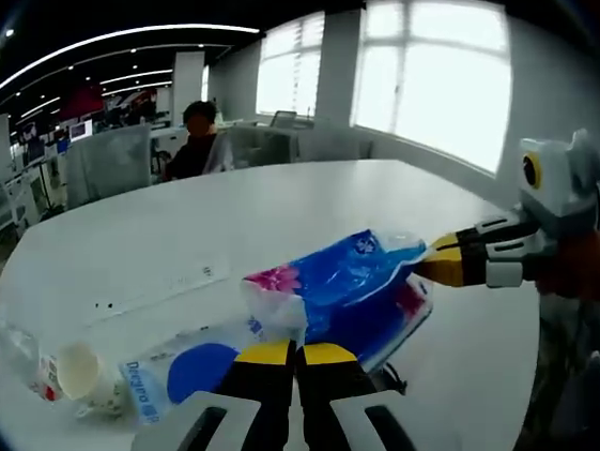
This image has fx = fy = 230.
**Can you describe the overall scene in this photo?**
A robot's grippers are working at a white table in an office-like room, with one gripper holding a shiny plastic package. A cup and other packaging lie on the table nearby. In the background, a person sits near some partitions, and bright windows line the wall.

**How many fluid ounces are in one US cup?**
8 fluid ounces

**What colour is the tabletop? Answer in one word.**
White

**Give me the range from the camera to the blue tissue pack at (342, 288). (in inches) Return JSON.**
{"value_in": 5.2}

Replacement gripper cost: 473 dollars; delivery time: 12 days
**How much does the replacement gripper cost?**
The replacement gripper costs 473 dollars.

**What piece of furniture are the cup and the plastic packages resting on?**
They are resting on a table.

